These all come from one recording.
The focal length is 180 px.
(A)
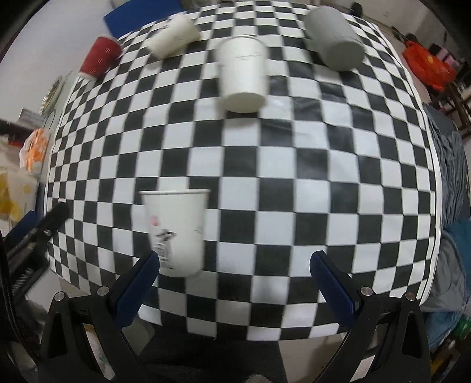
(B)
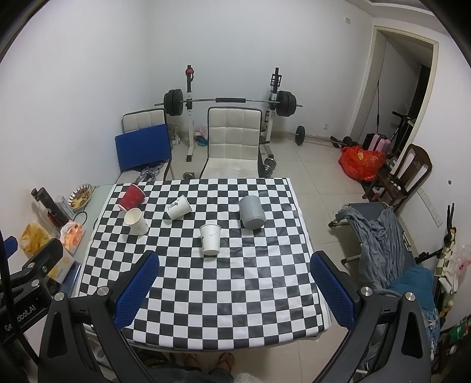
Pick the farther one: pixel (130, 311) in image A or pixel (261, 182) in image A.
pixel (261, 182) in image A
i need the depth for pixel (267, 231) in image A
8.1 inches
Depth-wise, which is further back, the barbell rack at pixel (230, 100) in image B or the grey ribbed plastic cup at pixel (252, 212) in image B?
the barbell rack
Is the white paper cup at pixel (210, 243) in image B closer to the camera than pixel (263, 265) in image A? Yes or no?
no
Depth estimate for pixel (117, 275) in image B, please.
19.6 inches
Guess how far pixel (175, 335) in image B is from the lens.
15.7 inches
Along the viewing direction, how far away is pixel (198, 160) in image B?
82.4 inches
